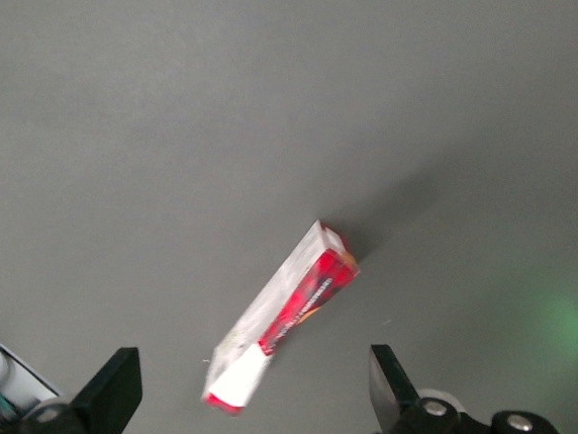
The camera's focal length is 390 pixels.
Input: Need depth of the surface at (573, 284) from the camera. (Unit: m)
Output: 0.507
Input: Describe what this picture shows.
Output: A slim red and white box lies at an angle on a plain grey surface, with dark gripper parts visible at the bottom corners.
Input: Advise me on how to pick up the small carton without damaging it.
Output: Grip it gently across its narrow sides so the carton doesn't get crushed.
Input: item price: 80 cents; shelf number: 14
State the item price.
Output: The item price is 80 cents.
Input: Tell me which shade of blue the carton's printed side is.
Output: It isn't blue; it's mostly red.
